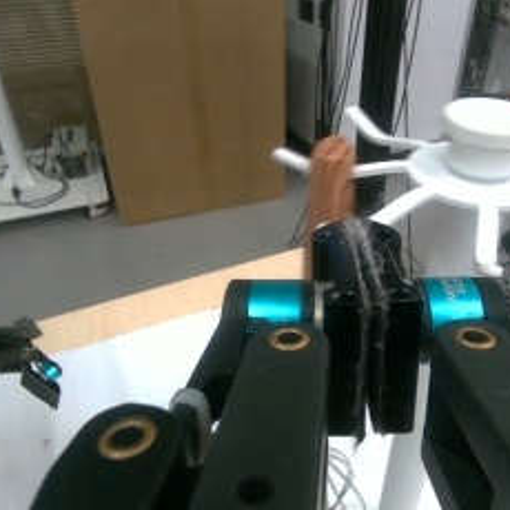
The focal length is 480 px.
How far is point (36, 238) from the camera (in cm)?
191.3
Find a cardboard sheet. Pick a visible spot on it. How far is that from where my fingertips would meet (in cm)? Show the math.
Where the fingertips would meet: at (340, 270), depth ≈ 11.2 cm
Cardboard sheet: at (180, 96), depth ≈ 181.8 cm
Ahead = object depth - fingertip depth = 181.8 - 11.2 = 170.6 cm
Right of the fingertips ≈ -46.7 cm
Down from the fingertips ≈ -55.9 cm
Straight-line distance = √(ahead² + right² + down²) = √(170.6² + (-46.7)² + (-55.9)²) = 185.5 cm
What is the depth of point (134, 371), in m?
0.596
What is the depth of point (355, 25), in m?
1.615
